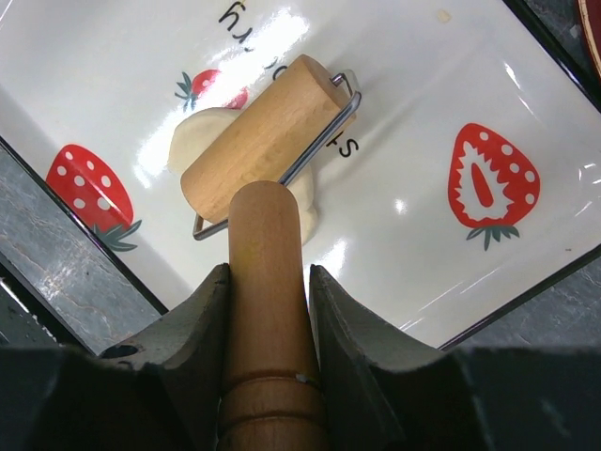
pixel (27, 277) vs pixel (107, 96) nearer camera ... pixel (107, 96)
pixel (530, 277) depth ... 24cm
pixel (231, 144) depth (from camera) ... 20cm
